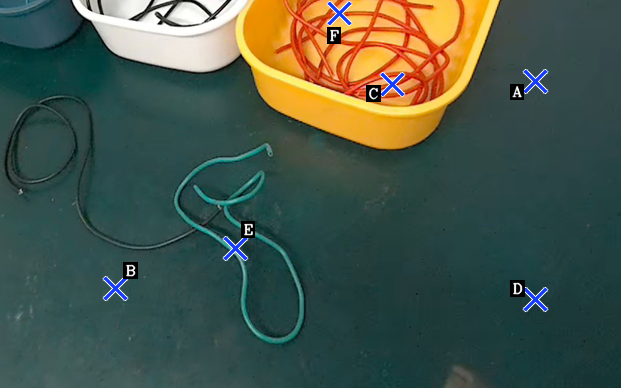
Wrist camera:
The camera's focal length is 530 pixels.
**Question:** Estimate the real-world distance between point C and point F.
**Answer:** 8 cm

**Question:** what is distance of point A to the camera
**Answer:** 44 cm

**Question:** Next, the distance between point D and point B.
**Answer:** 26 cm

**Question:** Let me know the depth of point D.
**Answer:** 37 cm

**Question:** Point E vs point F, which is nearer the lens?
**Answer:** point E

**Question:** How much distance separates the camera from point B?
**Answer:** 37 cm

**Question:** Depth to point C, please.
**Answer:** 43 cm

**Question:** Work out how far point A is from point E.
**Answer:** 25 cm

